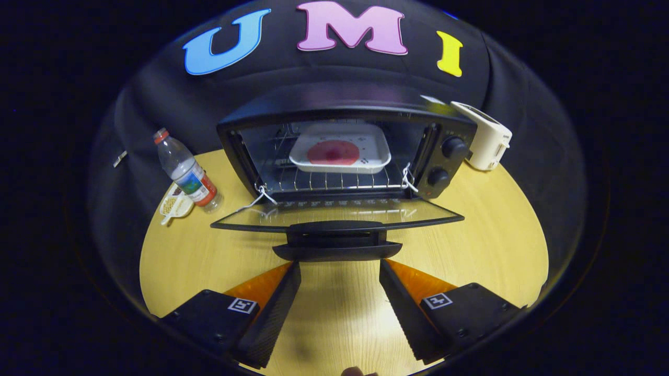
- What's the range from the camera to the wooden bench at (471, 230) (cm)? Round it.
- 25cm
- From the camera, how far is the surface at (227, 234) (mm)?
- 260mm
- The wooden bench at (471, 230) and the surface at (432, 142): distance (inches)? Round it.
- 8in
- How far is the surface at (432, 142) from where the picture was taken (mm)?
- 182mm
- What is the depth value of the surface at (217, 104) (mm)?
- 392mm
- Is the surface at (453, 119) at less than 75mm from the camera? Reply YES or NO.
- NO
